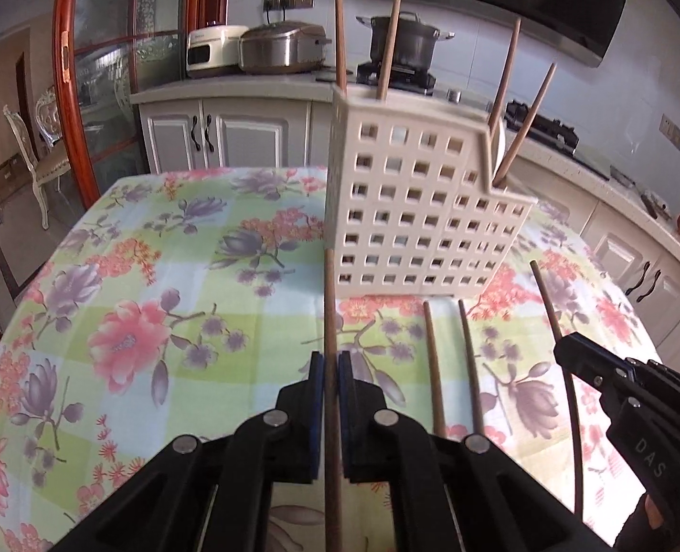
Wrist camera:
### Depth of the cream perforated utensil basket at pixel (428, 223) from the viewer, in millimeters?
189 mm

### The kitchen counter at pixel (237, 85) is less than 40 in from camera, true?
yes

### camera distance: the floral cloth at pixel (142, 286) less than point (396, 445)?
no

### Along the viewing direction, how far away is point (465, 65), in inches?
32.9 in

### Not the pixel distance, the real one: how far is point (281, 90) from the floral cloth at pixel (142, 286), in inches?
24.3 in

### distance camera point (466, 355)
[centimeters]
20.4 cm

